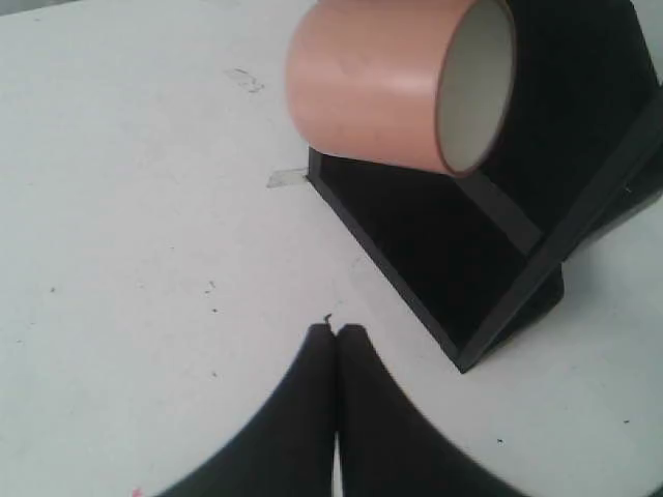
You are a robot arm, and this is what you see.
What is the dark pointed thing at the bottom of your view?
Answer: It looks like the closed fingers of my own gripper.
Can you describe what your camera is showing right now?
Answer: A pink cup lies on its side on a black rack or stand, on a white, speckled surface, with dark gripper fingers at the bottom of the view.
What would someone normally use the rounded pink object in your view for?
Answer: It is normally used for holding a drink.
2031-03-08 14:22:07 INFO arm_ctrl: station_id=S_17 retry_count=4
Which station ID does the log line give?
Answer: S_17
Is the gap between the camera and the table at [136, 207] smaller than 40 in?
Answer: Yes
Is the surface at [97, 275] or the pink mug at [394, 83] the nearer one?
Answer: The pink mug at [394, 83]
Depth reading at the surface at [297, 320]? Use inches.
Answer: 15.6 in
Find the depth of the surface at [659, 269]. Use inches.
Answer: 17.6 in
